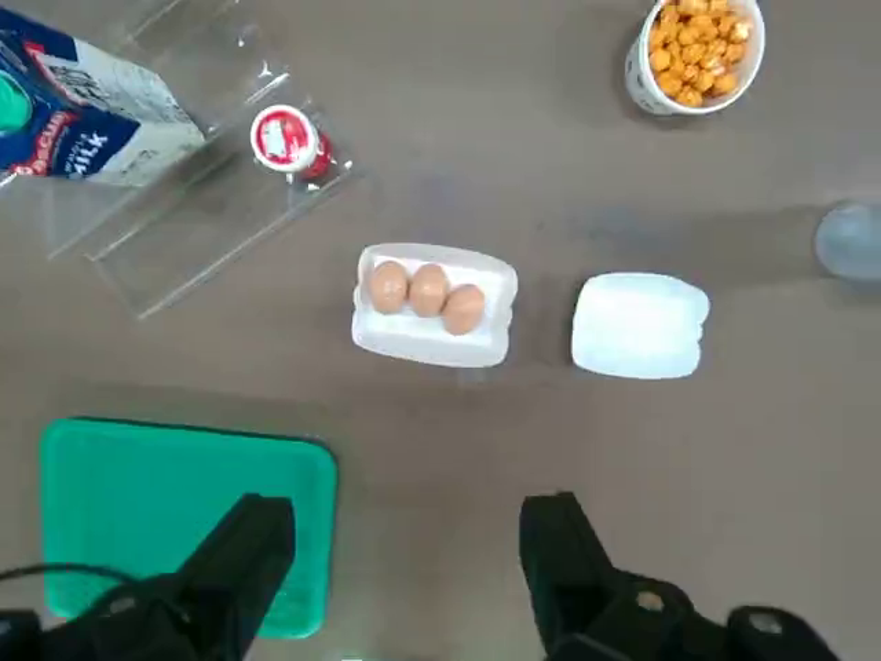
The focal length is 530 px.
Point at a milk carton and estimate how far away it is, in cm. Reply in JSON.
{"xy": [81, 110], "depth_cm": 33.2}
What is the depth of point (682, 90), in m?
0.504
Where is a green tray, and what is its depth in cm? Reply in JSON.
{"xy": [165, 508], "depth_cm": 63.7}
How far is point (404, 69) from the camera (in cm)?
55.1
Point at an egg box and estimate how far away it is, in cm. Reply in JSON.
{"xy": [434, 307], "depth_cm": 57.3}
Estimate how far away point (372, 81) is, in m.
0.552
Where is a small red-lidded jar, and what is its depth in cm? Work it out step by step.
Position in the image: (287, 139)
Edges: (260, 162), (314, 128)
Size in the image = √((314 - 260)² + (162 - 128)²) = 64 px
True size ≈ 5.4 cm
Distance = focal length · true size / size in the image = 530 · 5.4 / 64 = 44.7 cm
